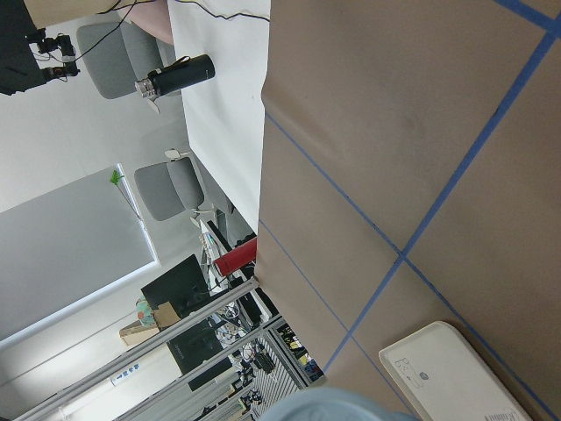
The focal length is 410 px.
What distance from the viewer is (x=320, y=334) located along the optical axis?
3.877 ft

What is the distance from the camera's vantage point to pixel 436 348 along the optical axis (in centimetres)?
70.0

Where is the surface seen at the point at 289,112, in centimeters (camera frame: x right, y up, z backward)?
(1.5, 18.0, -75.5)

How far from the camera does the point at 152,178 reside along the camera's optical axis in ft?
9.85

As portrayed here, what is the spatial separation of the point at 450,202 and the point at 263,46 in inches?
23.98

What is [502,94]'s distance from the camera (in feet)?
1.31

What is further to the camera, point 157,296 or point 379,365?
point 157,296

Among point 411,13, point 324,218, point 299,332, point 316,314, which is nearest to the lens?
point 411,13

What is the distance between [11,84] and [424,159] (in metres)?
1.12

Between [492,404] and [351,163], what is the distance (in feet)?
1.46

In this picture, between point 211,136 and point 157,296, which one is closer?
point 211,136

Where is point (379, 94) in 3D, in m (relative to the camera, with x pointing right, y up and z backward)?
(0.131, 0.154, -0.543)

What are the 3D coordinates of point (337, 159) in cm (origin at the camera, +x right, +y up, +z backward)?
(9.5, 8.6, -69.5)

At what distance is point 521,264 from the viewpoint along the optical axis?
18.61 inches

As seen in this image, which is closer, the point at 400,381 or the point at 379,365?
the point at 400,381

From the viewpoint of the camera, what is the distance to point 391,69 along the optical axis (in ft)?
1.66

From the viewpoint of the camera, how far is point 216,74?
121.9 cm

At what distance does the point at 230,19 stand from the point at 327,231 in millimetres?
580

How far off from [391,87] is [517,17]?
177 millimetres

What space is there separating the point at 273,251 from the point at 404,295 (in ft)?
1.77

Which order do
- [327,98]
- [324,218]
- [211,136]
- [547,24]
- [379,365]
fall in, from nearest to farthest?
[547,24] → [327,98] → [324,218] → [379,365] → [211,136]

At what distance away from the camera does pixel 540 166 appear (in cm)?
40.1

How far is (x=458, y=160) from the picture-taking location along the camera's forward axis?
1.586 ft
